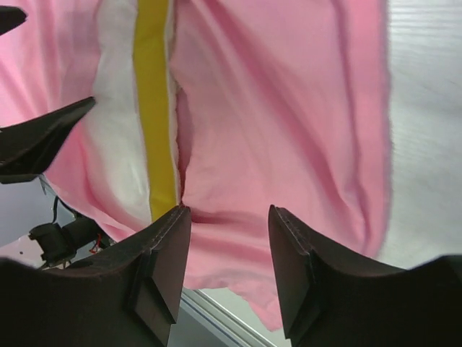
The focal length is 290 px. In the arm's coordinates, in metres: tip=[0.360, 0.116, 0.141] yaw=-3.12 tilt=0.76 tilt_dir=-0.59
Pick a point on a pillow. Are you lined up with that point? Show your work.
Pillow: pixel (120, 131)
Going straight down, the gripper lands at: (320, 140)
Error right in the picture ≈ -0.201 m
Error up in the picture ≈ -0.016 m, after correcting for the viewing angle (in raw pixels, the point is above the landing spot)
Picture right, in the arm's axes = (cos(yaw), sin(yaw)) = (cos(-3.12), sin(-3.12)) = (-1.000, -0.022)
Picture up, in the arm's axes = (-sin(yaw), cos(yaw)) = (0.022, -1.000)
Move = error right * picture right + error up * picture up = -0.201 * (-1.000, -0.022) + (-0.016) * (0.022, -1.000) = (0.201, 0.020) m
Goal = tip + move = (0.360, 0.116) + (0.201, 0.020) = (0.561, 0.136) m
Distance to move = sqrt(0.201^2 + 0.020^2) = 0.202 m
Lined up (within 0.02 m)? 0.202 >= 0.02, so no
